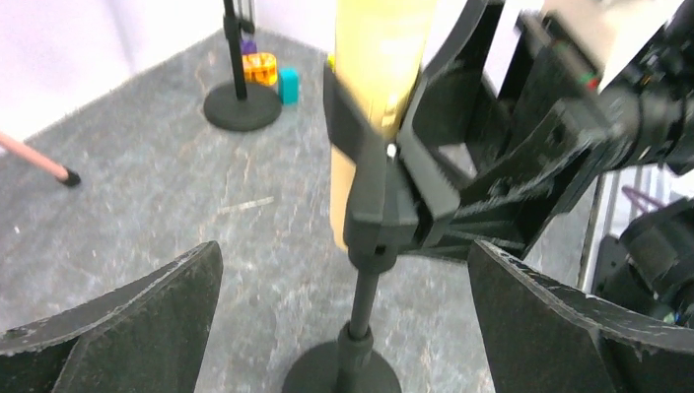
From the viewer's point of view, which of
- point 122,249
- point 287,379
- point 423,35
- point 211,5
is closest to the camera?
point 423,35

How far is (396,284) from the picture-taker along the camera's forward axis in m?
0.473

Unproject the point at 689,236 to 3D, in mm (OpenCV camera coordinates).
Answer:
(301, 36, 368)

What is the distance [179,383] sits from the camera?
112 millimetres

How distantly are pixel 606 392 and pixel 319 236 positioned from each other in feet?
1.456

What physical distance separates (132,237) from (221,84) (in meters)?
0.311

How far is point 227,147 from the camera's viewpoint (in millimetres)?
595

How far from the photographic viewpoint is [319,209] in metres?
0.535

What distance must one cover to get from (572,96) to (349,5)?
0.098 metres

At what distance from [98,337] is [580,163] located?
164 millimetres

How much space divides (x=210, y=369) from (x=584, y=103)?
37.4 cm

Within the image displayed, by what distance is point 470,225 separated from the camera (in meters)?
0.216

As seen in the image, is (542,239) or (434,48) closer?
(542,239)

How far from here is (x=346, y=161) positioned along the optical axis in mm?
197

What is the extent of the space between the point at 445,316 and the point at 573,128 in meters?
0.336

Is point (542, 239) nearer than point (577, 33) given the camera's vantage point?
No

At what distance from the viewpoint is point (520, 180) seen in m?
0.177

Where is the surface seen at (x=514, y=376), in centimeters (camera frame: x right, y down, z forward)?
(4.3, 4.6, 10.8)

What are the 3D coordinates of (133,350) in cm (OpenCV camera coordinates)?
(-4.4, 3.2, 8.8)

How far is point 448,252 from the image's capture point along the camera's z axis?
23.0cm

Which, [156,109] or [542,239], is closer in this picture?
[542,239]

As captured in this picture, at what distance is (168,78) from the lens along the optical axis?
68.8 centimetres

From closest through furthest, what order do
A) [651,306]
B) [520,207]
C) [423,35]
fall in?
[423,35] < [520,207] < [651,306]
